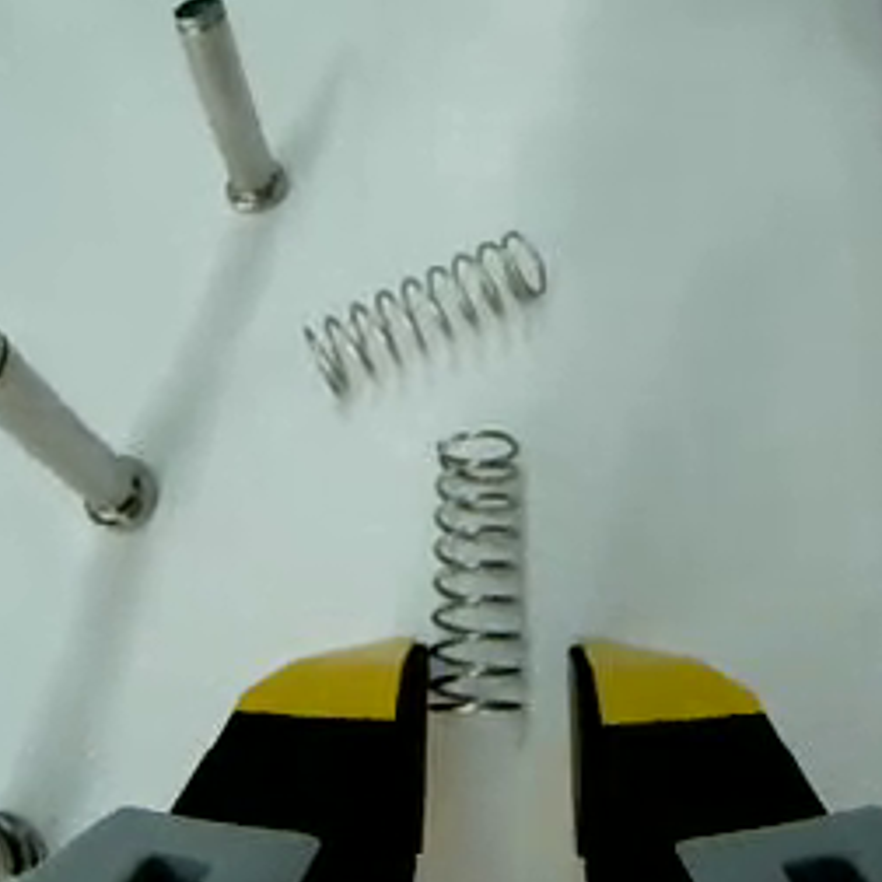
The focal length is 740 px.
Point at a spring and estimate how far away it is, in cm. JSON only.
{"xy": [481, 565], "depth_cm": 13.4}
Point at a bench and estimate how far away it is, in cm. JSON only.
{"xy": [733, 141], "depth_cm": 19.7}
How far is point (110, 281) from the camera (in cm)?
17.4
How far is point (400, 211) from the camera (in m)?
0.18
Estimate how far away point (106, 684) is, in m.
0.12
